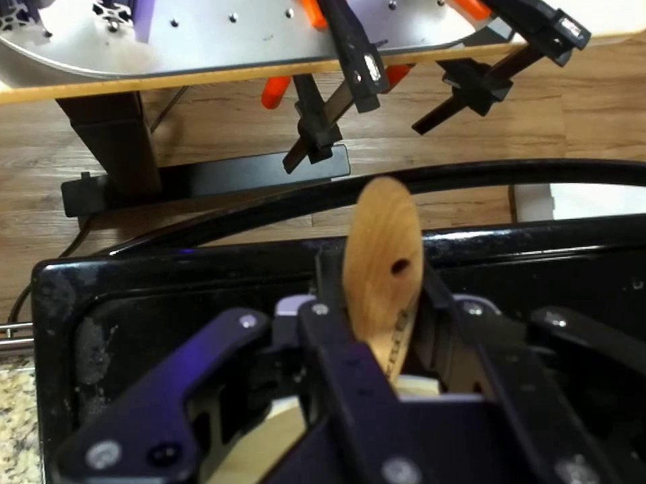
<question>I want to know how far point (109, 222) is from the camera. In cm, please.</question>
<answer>About 110.7 centimeters.</answer>
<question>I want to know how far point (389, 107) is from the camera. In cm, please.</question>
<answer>About 131.8 centimeters.</answer>
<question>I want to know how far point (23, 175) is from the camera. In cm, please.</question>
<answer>About 108.3 centimeters.</answer>
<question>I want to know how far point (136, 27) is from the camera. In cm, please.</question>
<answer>About 31.6 centimeters.</answer>
